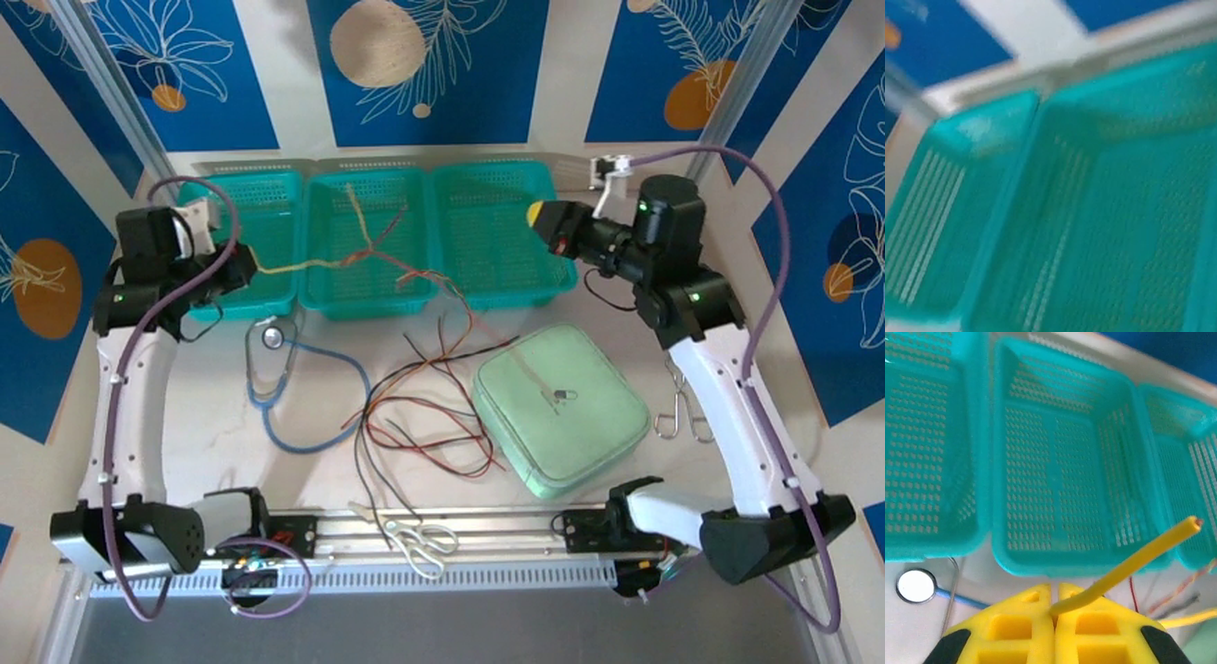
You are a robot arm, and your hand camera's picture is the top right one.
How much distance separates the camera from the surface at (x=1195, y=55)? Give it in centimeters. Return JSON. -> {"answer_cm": 58.0}
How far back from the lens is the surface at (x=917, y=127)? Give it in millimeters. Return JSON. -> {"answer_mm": 963}
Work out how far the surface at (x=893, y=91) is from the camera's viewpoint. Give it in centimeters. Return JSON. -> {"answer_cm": 90.8}
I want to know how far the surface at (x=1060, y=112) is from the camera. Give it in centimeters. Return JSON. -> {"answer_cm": 69.8}
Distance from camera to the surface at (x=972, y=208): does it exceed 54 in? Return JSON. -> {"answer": false}
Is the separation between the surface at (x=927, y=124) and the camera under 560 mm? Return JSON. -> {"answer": false}
